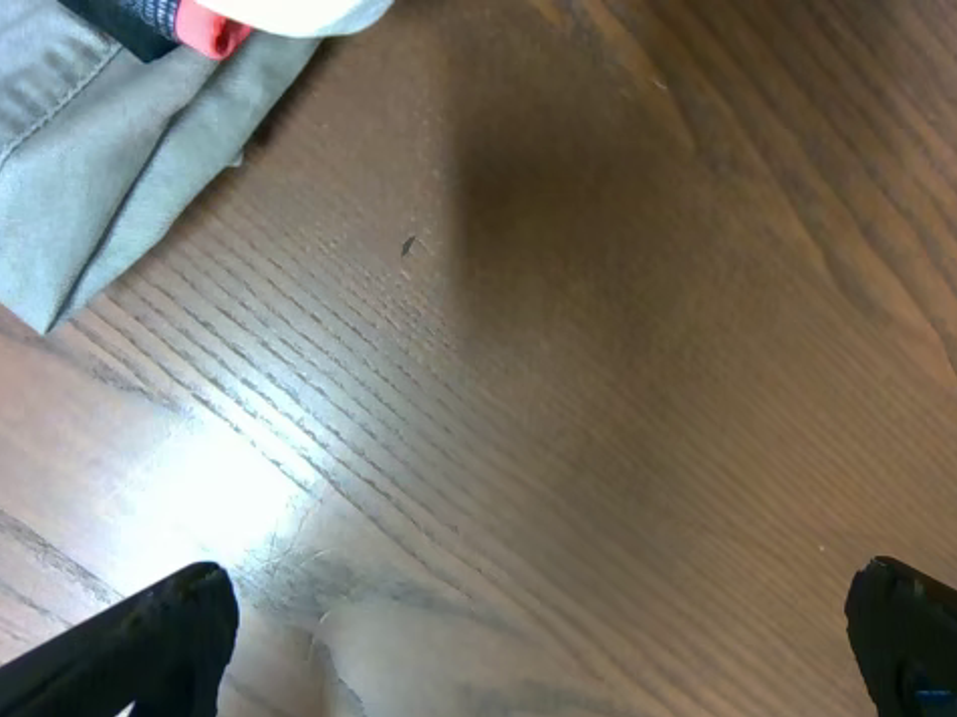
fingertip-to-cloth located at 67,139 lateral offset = 4.6 inches left
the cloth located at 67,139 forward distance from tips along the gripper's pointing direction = 3.8 inches
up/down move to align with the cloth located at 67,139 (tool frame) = 2.0 inches up
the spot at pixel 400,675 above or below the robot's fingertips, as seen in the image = below
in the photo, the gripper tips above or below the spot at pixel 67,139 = below
